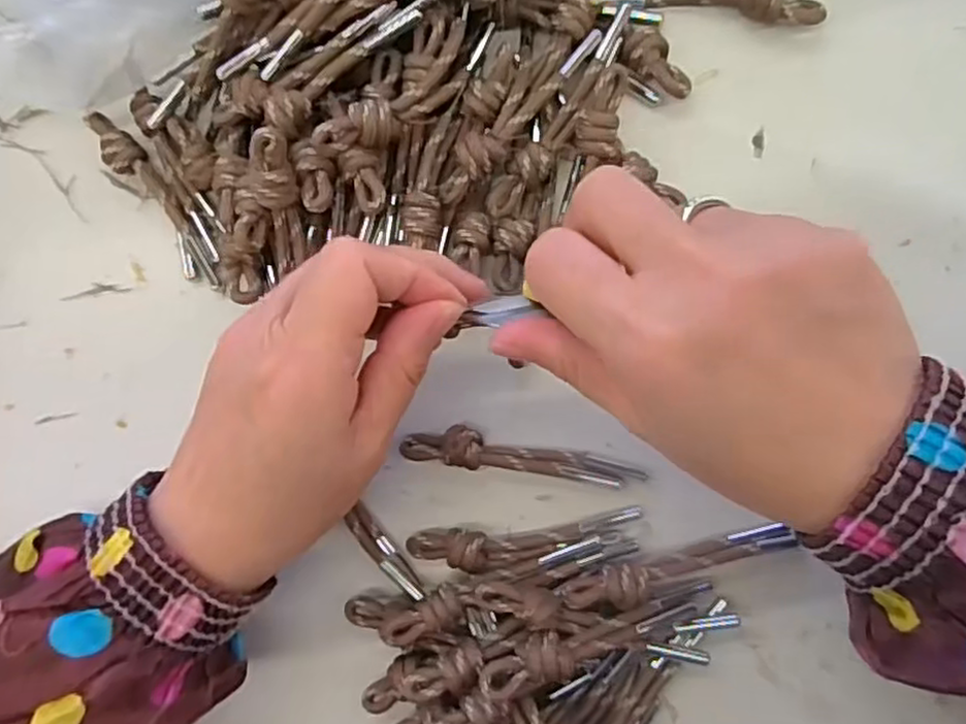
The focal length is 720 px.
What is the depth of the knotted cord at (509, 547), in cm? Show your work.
Endpoints: (406, 546), (637, 520)
Actual size ≈ 8.9 cm
Size in the image = √((637 − 406)² + (546 − 520)²) = 232 px
Depth = focal length × actual size / size in the image = 720 × 8.9 / 232 = 27.6 cm
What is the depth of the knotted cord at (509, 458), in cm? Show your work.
Endpoints: (403, 440), (648, 477)
Actual size ≈ 9.6 cm
Size in the image = √((648 − 403)² + (477 − 440)²) = 248 px
Depth = focal length × actual size / size in the image = 720 × 9.6 / 248 = 27.9 cm
